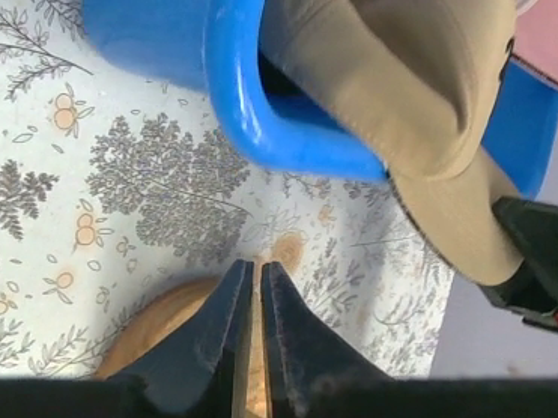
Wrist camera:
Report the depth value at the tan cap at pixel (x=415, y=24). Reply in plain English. The range from the camera to the tan cap at pixel (x=415, y=24) is 23.0 centimeters.
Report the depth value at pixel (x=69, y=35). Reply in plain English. The range from the camera to pixel (x=69, y=35) is 25.9 centimeters.
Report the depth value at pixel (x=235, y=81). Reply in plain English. The range from the camera to pixel (x=235, y=81) is 17.2 centimeters.
